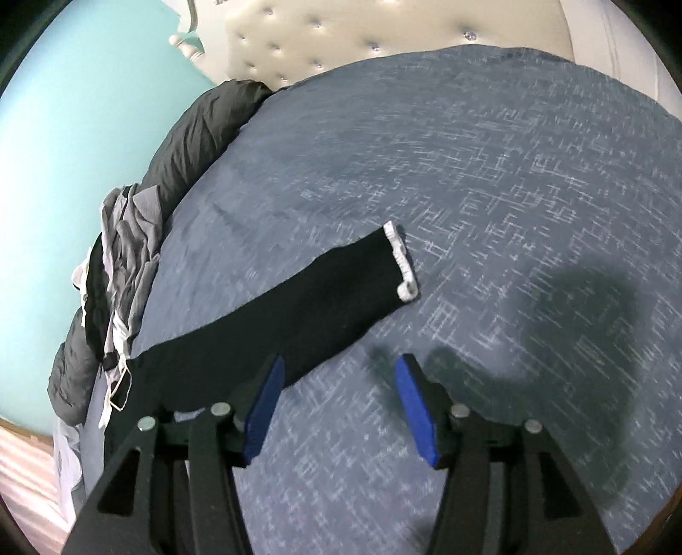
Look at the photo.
<question>Okay, the dark pillow at (200, 141) versus the white cuff at (400, 264): which one's closer to the camera?</question>
<answer>The white cuff</answer>
<question>For this image, is the sleeve at (298, 316) less than 100 millimetres away from the camera? (Y/N)</question>
<answer>N</answer>
<question>Distance between the white cuff at (400, 264) and the sleeve at (298, 316) please
Use millimetres. No need to be exact. Write numbers in words.</question>
<answer>Ninety-nine millimetres</answer>
<question>The spot at (426, 269) is how far from the spot at (458, 265) (millimetres)? No need to be exact. Write numbers in words.</question>
<answer>Twenty-three millimetres</answer>
<question>Could you estimate how far the spot at (458, 265) is from the camera (millimetres)? No need to be exact. Write numbers in words.</question>
<answer>One hundred fifty-eight millimetres</answer>
<question>What's the camera's distance to the spot at (120, 244) (millimetres)? No need to be exact. Write numbers in words.</question>
<answer>Six hundred eleven millimetres</answer>
